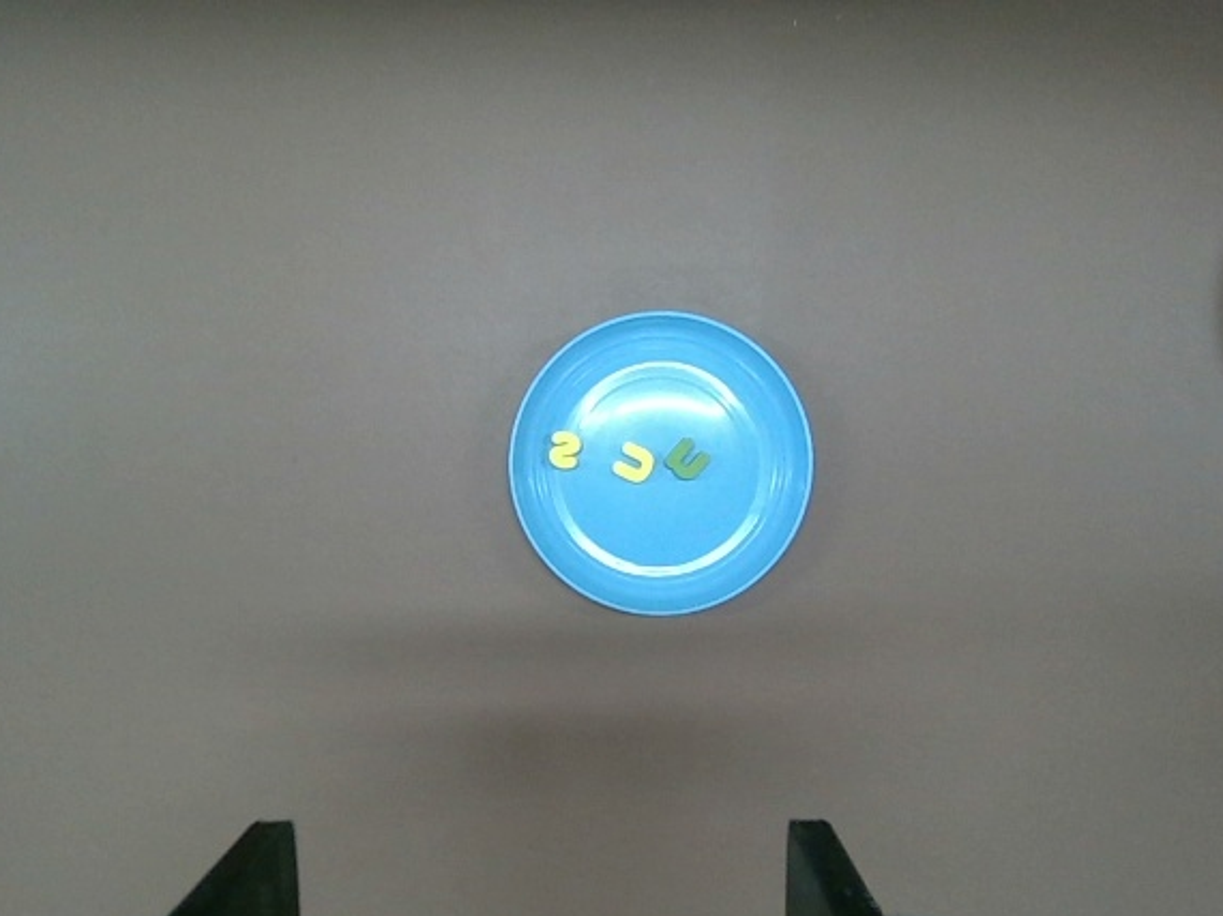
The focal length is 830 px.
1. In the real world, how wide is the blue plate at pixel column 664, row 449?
Roughly 7.7 inches
